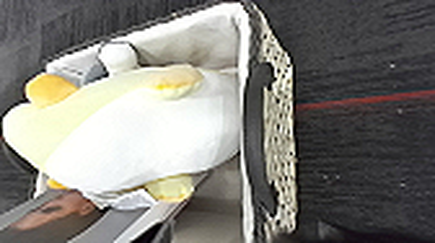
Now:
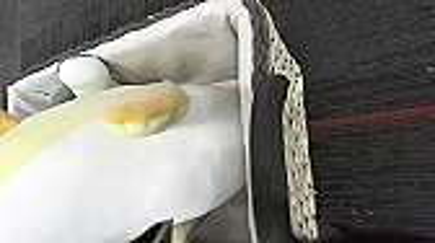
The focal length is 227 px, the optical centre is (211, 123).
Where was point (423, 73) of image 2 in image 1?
[386, 69]
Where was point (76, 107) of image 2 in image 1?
[120, 79]
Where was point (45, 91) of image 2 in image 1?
[78, 71]
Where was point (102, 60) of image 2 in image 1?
[132, 46]
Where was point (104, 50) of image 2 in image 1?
[135, 38]
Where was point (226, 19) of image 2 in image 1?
[231, 19]
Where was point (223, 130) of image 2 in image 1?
[226, 103]
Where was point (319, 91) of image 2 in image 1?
[305, 80]
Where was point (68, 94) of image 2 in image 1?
[102, 72]
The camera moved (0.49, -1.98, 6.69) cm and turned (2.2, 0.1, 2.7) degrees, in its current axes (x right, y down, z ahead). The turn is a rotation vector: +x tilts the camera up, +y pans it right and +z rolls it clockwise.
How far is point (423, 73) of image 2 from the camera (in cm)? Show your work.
Same point in image 1: (386, 69)
Lens distortion: small
Corrected for the turn = (386, 69) rotated by (-2.2, -0.1, -2.7) degrees = (381, 70)
Shift in x = 381 − 423 = -42 px
Pixels from centre = 381 − 211 = 170 px
Depth = (focal length × move right − pixels from centre × move ahead) ÷ shift = (227 × 0.49 − 170 × 6.69) ÷ (-42) = (111.23 − 1137.3) ÷ (-42) = -1026.07 ÷ (-42) = 24.4 cm
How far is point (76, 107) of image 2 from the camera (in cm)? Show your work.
Same point in image 1: (120, 79)
Lens distortion: small
Corrected for the turn = (120, 79) rotated by (-2.2, -0.1, -2.7) degrees = (118, 92)
Shift in x = 118 − 76 = 42 px
Pixels from centre = 118 − 211 = -93 px
Depth = (focal length × move right − pixels from centre × move ahead) ÷ shift = (227 × 0.49 − (-93) × 6.69) ÷ 42 = (111.23 − (-622.17)) ÷ 42 = 733.4 ÷ 42 = 17.5 cm
